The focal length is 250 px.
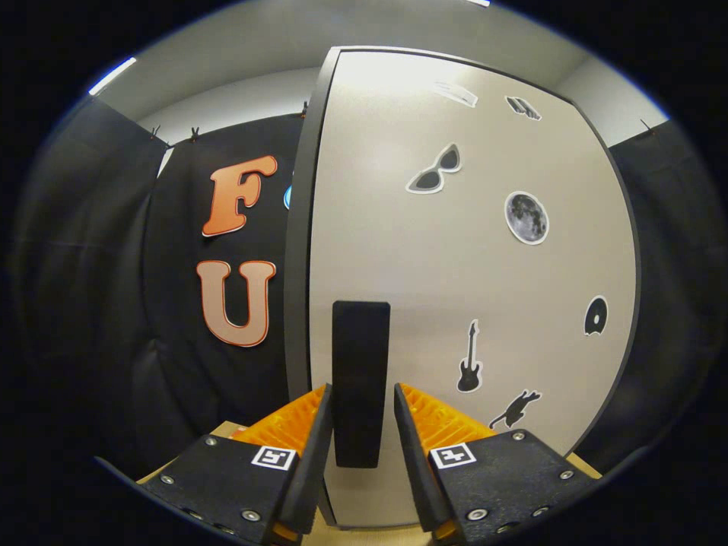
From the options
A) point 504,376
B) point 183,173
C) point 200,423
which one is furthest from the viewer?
point 183,173

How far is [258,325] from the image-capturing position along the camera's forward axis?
2.214 ft

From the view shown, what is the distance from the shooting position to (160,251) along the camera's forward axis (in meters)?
0.670

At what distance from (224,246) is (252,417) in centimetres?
66.6

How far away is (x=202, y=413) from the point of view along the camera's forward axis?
627mm

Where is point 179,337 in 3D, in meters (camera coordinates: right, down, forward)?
(-0.642, 0.247, 0.663)

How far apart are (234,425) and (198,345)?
34.4 cm

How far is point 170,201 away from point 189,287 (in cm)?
39.6

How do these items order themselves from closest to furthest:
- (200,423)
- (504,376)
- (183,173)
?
(504,376)
(200,423)
(183,173)

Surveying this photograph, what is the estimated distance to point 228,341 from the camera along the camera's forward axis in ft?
2.211

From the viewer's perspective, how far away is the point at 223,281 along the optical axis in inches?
27.07

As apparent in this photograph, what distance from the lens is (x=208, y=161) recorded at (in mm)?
736

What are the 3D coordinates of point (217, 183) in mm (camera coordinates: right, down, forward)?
(-520, -372, 724)

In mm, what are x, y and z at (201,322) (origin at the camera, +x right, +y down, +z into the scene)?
(-536, 179, 680)

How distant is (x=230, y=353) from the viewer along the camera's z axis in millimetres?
673

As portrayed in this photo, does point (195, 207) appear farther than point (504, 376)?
Yes

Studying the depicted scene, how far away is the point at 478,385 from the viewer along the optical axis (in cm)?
15.2

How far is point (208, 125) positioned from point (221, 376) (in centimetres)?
119.5

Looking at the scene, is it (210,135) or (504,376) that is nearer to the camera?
(504,376)

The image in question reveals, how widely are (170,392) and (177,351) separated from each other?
0.635 ft

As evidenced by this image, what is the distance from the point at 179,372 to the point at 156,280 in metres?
0.384

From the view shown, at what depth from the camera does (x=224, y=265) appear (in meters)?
0.692
